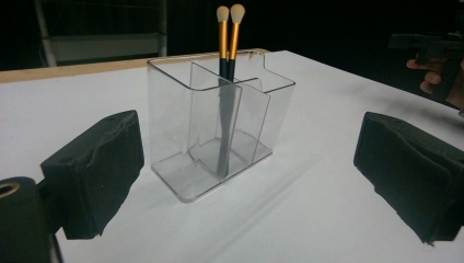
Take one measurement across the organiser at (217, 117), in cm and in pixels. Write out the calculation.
Real span: about 12.9 cm
Edges: (149, 128), (281, 123)
Apparent span = sqrt((281 - 149)^2 + (128 - 123)^2) = 132 px
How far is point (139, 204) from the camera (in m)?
0.19
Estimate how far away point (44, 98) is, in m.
0.30
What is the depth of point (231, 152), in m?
0.21
